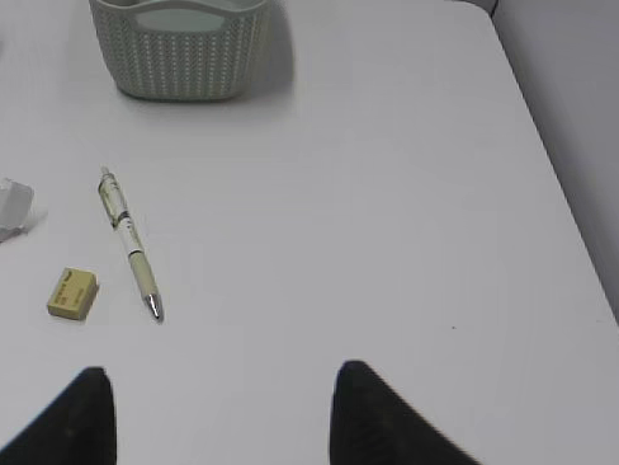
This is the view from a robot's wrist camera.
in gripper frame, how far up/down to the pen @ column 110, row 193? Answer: 5.9 cm down
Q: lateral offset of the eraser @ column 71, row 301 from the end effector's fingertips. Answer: 9.4 cm left
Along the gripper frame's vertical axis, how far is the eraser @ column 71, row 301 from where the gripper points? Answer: 10.3 cm down
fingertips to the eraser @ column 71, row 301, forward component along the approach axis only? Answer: 25.9 cm
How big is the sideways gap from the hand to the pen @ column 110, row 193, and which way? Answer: 8.0 cm left
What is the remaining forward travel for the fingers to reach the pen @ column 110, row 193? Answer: 35.0 cm
